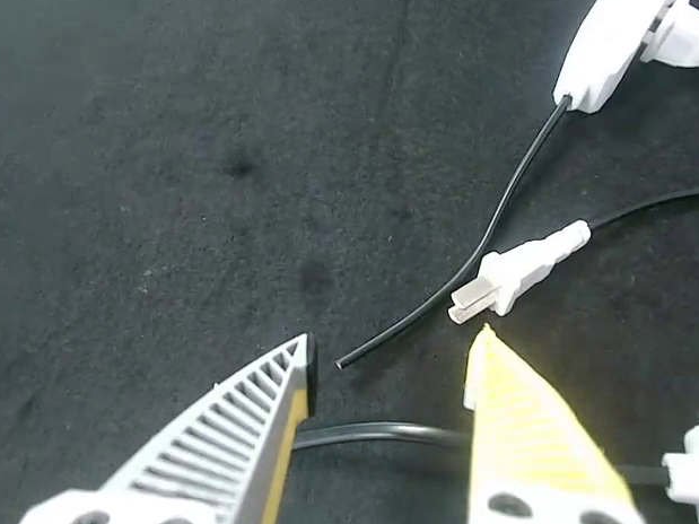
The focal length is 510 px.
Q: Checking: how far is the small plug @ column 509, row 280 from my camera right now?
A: 16.0 cm
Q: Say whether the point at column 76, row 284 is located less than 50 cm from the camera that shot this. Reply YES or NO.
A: YES
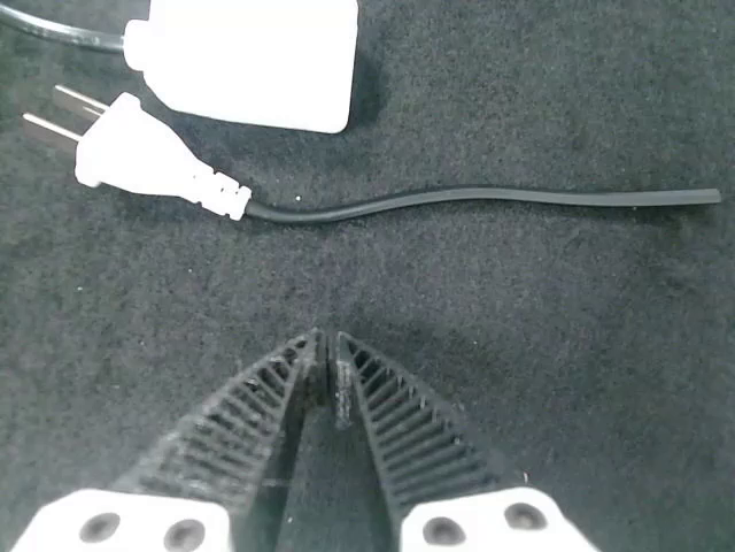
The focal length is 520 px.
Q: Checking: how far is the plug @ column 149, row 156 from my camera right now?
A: 12.4 cm
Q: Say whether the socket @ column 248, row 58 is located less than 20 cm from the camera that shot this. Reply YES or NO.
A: YES
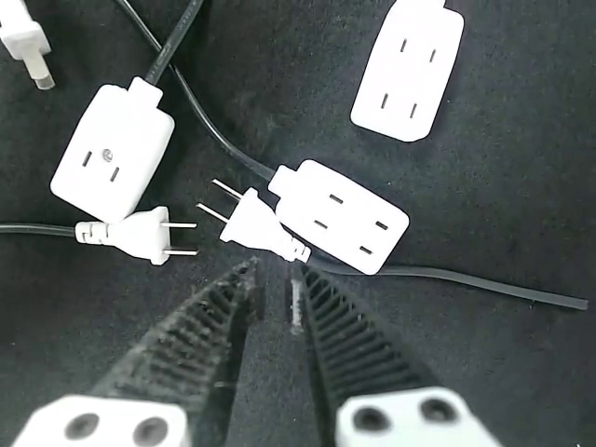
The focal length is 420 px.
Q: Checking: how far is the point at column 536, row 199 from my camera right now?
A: 18.5 cm
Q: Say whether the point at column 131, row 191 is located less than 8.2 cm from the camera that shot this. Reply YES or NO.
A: NO
